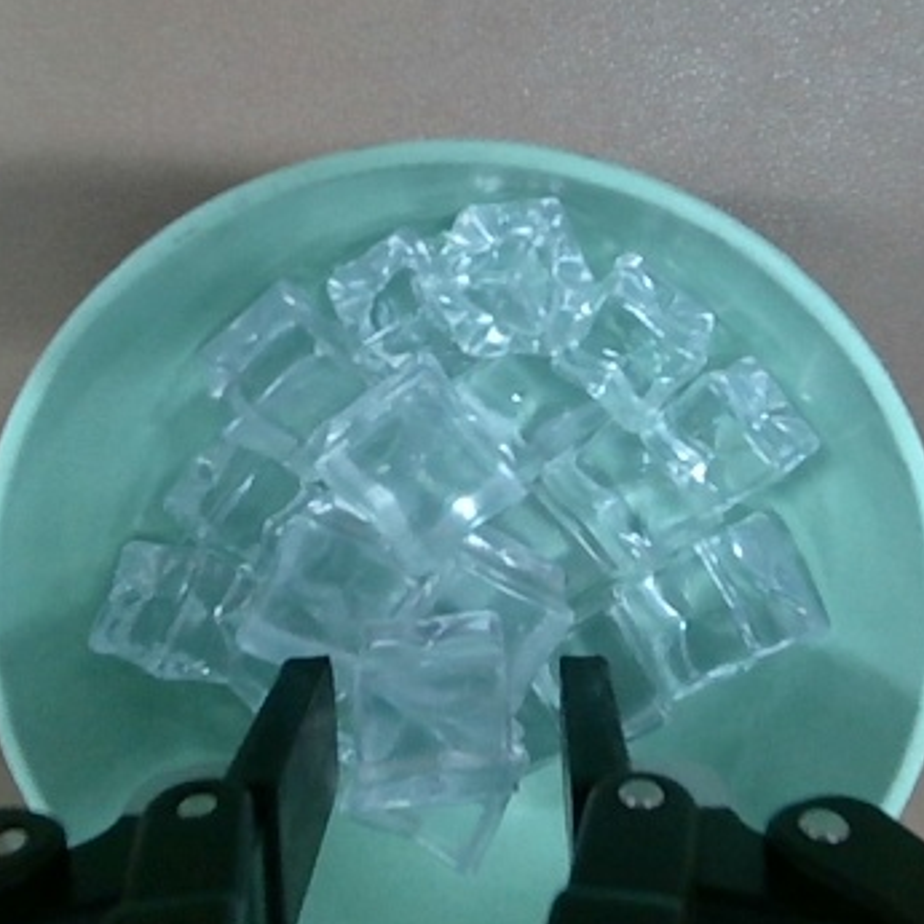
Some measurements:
1. Need depth of the pale green bowl from the camera.
15.2 cm.
2. Hey, how wide's the ice at column 641, row 346?
About 1.8 cm.
